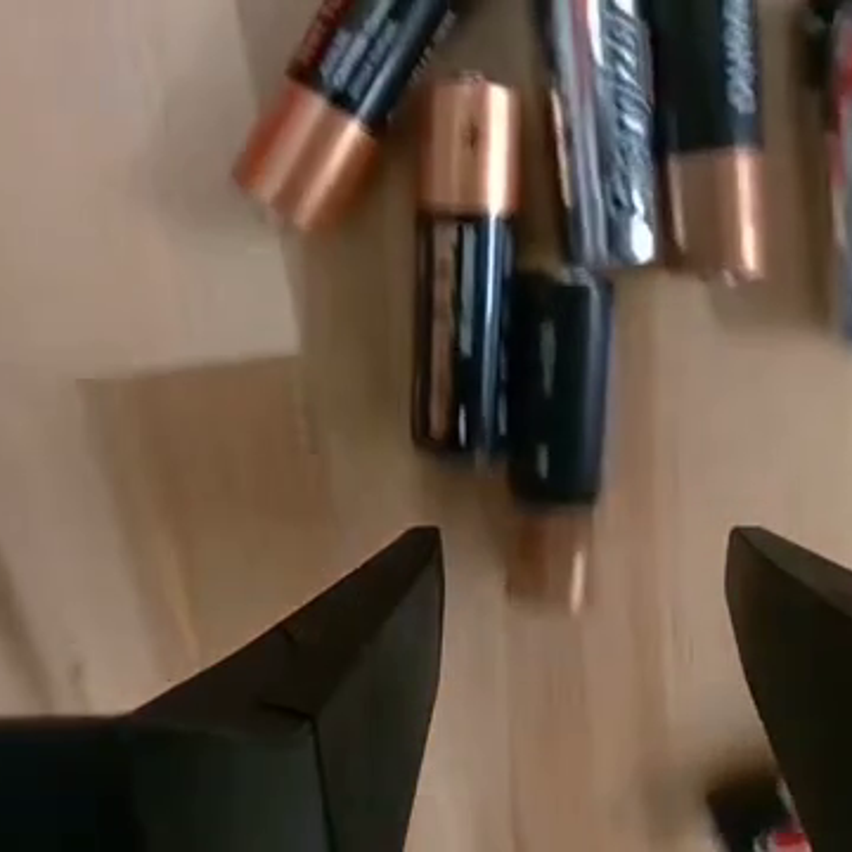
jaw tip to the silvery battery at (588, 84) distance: 6.3 centimetres
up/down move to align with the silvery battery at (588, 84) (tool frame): up 6.2 centimetres
